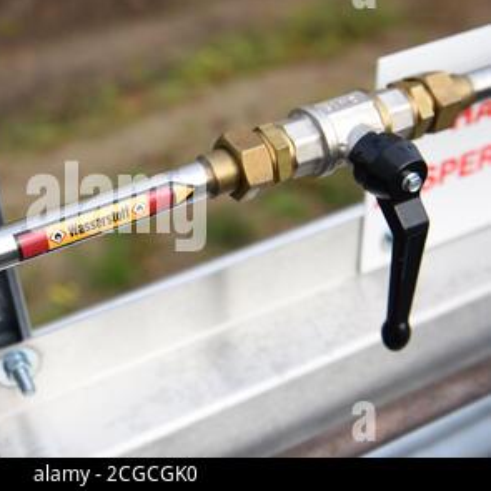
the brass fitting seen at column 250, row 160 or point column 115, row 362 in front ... The brass fitting seen at column 250, row 160
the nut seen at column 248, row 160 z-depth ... 25.8 inches
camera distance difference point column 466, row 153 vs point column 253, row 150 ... 5.0 inches
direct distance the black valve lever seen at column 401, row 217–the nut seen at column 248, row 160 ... 3.3 inches
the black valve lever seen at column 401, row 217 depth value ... 25.6 inches
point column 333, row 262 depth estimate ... 31.7 inches
